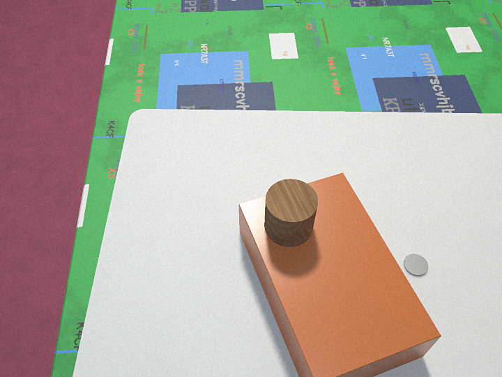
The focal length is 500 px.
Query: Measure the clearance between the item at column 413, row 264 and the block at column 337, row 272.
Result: 1.1 inches
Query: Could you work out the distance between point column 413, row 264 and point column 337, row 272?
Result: 3.8 inches
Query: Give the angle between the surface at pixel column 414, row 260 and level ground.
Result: 0°
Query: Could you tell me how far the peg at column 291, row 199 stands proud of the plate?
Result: 1.5 inches
